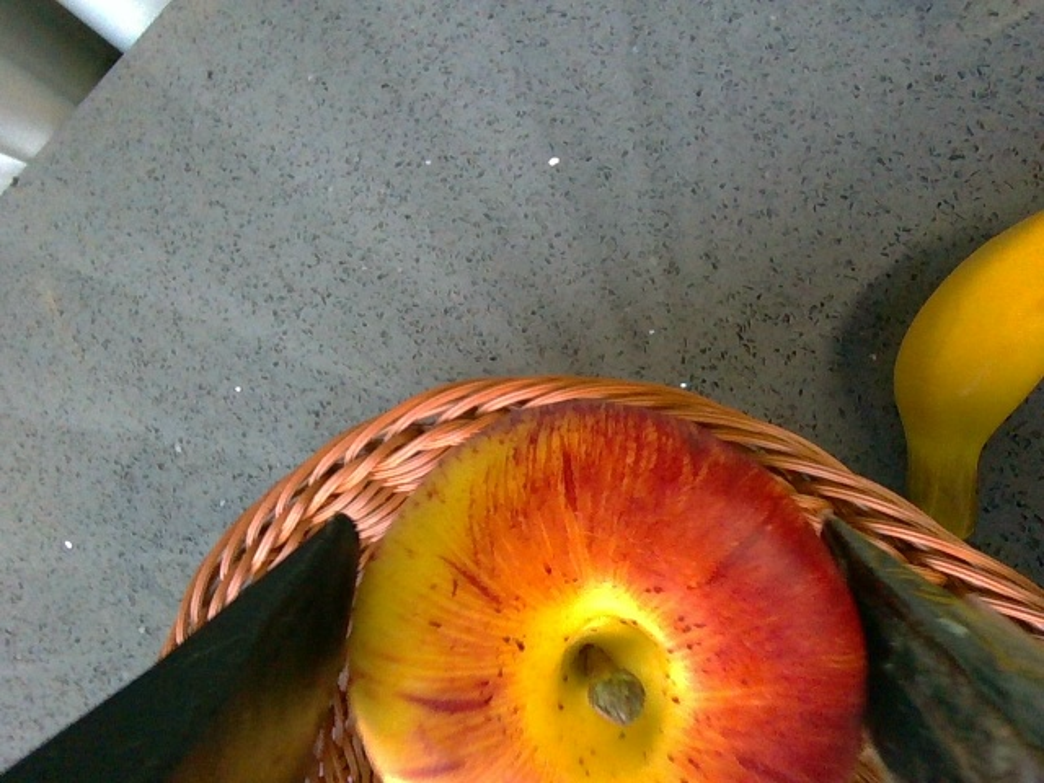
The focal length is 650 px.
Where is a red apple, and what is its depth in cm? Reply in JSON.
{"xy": [599, 599], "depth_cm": 7.9}
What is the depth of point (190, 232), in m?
0.314
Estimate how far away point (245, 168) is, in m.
0.312
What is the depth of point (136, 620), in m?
0.273
